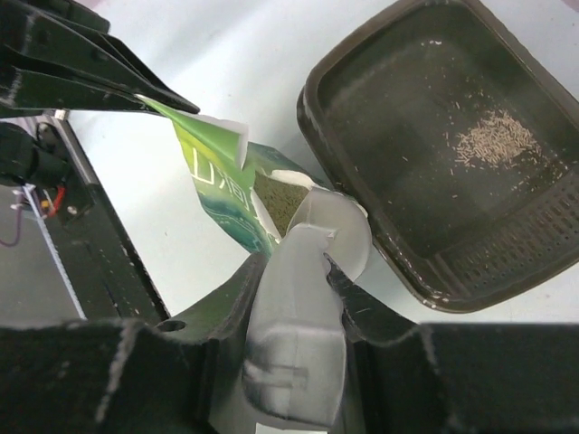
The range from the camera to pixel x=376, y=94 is 50.1 centimeters.
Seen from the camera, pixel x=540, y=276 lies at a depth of 35.4 centimeters.
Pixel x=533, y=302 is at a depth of 41.6 centimeters.
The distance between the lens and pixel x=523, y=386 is 3.0 centimeters.
